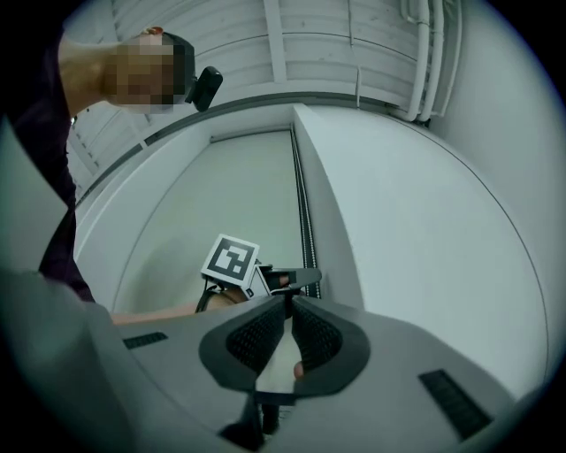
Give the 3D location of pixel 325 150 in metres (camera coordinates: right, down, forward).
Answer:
(0.085, -0.159, 0.253)

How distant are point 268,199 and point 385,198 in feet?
1.36

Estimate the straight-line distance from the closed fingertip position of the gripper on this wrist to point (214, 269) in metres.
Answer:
0.11

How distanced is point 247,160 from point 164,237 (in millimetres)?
579

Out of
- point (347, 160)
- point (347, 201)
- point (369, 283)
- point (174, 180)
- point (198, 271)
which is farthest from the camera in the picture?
point (174, 180)

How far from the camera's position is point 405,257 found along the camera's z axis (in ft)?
0.36

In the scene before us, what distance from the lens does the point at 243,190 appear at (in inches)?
21.83

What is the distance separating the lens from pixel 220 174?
25.68 inches

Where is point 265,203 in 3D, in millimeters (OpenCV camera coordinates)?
(-72, -90, 505)

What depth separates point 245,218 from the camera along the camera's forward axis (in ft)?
1.55

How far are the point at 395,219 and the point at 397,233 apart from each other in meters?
0.02

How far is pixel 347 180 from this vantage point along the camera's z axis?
0.616ft

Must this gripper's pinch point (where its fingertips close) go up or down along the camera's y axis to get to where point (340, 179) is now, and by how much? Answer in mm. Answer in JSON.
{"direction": "up", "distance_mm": 126}

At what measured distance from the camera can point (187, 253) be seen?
40.3 centimetres

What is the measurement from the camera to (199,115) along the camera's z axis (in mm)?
997

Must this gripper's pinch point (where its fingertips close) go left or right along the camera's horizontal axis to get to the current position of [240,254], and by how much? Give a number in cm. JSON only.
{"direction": "left", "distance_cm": 5.6}

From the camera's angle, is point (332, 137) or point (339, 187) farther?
point (332, 137)

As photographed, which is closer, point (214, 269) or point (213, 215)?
point (214, 269)

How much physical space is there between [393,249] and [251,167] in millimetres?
700

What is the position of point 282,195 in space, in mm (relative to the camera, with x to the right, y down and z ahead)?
(-8, -125, 523)

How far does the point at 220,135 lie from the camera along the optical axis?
100.7 centimetres

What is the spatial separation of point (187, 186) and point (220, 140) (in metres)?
0.66

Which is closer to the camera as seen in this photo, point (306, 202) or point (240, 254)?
point (240, 254)

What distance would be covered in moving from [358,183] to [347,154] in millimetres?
106

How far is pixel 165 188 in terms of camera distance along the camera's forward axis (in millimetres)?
612

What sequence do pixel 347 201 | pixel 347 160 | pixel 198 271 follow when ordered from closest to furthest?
pixel 347 201
pixel 347 160
pixel 198 271

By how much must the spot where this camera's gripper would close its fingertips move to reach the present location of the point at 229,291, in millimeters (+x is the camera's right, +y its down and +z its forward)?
(-76, 45, 75)
